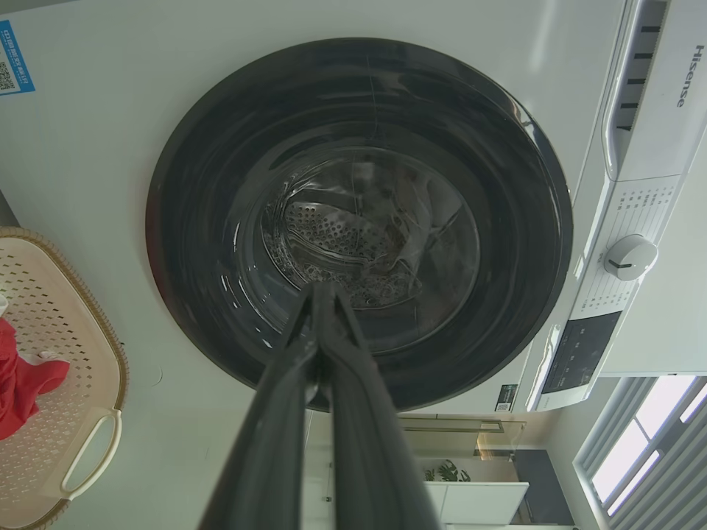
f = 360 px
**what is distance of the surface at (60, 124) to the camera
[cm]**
36.2cm.

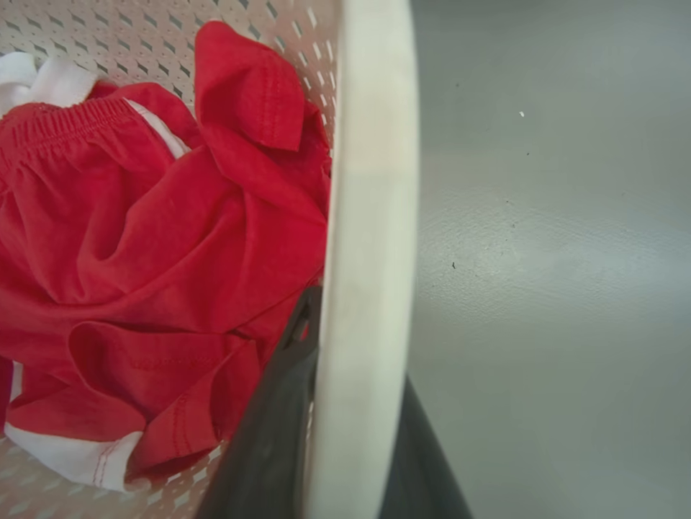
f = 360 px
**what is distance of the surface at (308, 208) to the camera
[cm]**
17.2cm.

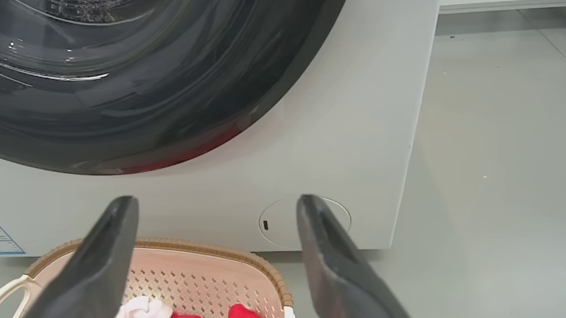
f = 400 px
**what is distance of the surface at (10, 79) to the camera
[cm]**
35.8cm.

